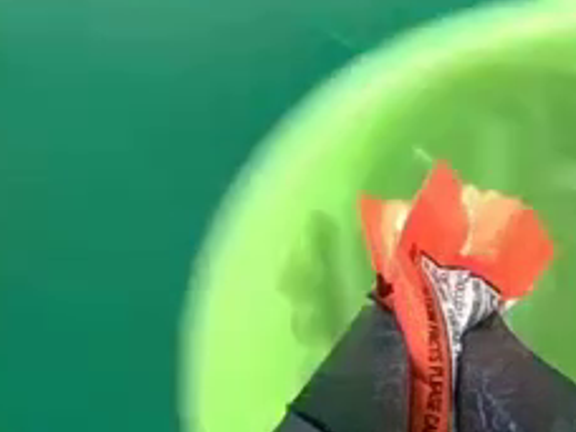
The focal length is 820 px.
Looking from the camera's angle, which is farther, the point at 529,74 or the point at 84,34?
the point at 84,34

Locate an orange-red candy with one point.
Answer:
(445, 246)

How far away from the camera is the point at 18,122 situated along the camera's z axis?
0.892ft

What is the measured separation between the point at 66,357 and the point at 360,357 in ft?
0.73

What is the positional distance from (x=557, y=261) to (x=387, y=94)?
0.403ft

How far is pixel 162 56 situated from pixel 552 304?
0.14m

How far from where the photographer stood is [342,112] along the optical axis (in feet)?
0.46

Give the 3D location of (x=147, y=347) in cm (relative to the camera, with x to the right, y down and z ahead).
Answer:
(-4.7, 4.5, 28.6)

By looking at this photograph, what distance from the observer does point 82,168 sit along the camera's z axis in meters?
0.27

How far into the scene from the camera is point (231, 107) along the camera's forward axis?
0.26 meters

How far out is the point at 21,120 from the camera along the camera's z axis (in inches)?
10.69

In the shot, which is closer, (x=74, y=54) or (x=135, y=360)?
(x=74, y=54)

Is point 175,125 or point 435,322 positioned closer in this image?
point 435,322

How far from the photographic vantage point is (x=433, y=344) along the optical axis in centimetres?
9.5

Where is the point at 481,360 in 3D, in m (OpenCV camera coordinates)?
(0.021, 0.015, 0.087)

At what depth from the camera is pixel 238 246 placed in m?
0.16

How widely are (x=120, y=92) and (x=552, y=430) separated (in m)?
0.21

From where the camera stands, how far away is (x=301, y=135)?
0.14m
